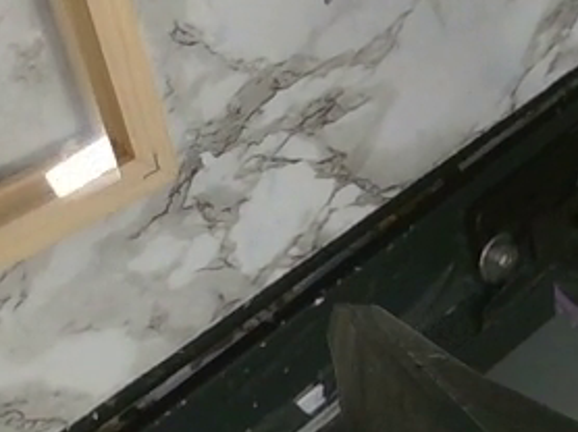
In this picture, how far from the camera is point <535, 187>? 45.4 cm
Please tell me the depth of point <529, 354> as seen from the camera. 51.5 cm
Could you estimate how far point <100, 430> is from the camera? 33.7 cm
